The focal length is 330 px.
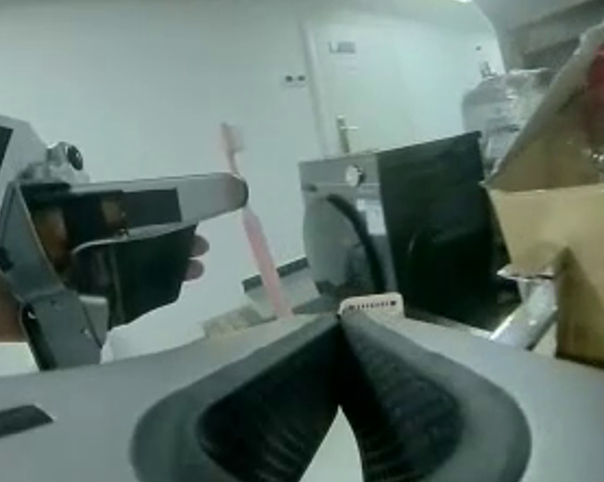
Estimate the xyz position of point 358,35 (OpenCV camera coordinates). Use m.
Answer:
(0.503, -1.877, 2.597)

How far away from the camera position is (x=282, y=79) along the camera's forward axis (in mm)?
2338

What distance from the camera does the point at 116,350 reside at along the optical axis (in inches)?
80.86

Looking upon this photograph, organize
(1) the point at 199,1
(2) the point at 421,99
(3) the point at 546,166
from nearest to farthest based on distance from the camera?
(3) the point at 546,166 < (1) the point at 199,1 < (2) the point at 421,99

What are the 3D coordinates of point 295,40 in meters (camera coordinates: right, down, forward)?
(-0.087, -1.607, 2.332)

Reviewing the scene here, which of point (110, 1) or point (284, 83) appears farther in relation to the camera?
point (284, 83)

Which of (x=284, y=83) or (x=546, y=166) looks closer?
(x=546, y=166)

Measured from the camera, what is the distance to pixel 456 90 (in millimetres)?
3267

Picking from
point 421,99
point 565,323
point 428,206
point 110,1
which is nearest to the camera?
point 565,323

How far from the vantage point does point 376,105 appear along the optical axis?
9.061 ft

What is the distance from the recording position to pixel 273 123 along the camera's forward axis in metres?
2.361

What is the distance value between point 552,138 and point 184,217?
0.718m

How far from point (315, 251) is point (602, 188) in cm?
114.6

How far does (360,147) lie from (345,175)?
5.985 feet

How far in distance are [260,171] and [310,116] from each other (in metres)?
0.620

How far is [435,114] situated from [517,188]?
122.53 inches

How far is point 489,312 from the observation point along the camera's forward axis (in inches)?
49.42

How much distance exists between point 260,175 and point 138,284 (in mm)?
2224

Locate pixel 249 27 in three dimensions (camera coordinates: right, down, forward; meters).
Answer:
(-0.446, -1.595, 2.149)

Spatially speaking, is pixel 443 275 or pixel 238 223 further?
pixel 238 223

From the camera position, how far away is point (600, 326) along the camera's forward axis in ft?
1.062

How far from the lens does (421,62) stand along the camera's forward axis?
297.1 cm

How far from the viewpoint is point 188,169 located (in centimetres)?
212.7
